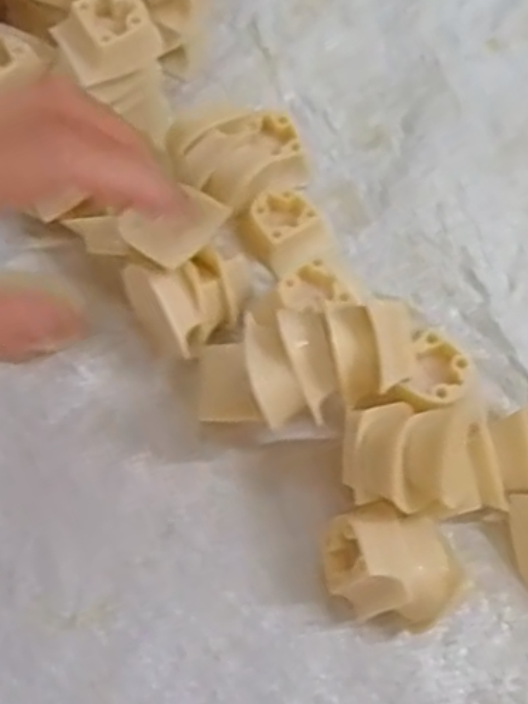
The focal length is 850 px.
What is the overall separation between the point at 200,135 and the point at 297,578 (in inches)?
8.24

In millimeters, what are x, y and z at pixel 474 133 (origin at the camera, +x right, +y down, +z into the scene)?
(113, -117, 467)

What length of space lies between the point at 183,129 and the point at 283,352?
13.0cm

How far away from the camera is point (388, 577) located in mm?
331

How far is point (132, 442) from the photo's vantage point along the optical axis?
39.0 cm

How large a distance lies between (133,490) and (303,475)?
78mm

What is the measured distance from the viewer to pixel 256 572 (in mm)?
371

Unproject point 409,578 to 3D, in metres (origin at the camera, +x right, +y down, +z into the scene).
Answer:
(0.057, 0.090, 0.332)

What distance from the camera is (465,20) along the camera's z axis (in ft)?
1.640

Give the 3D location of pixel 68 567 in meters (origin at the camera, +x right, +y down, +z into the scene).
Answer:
(-0.086, 0.095, 0.366)

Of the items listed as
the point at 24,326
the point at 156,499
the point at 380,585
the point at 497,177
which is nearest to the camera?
the point at 24,326

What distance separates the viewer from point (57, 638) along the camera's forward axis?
354mm

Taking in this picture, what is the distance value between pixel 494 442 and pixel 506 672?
0.320 ft

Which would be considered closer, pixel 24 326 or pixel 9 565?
pixel 24 326

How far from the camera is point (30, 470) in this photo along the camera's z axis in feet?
1.257

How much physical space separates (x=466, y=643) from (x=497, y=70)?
0.315m

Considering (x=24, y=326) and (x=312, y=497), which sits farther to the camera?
(x=312, y=497)

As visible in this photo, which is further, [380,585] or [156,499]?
[156,499]

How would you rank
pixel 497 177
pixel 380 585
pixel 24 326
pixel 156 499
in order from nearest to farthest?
pixel 24 326, pixel 380 585, pixel 156 499, pixel 497 177

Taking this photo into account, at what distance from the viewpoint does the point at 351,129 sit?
46.9 centimetres

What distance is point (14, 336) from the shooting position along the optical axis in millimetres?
248

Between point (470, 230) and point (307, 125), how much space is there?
10.6cm

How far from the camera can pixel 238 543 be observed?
0.376 m
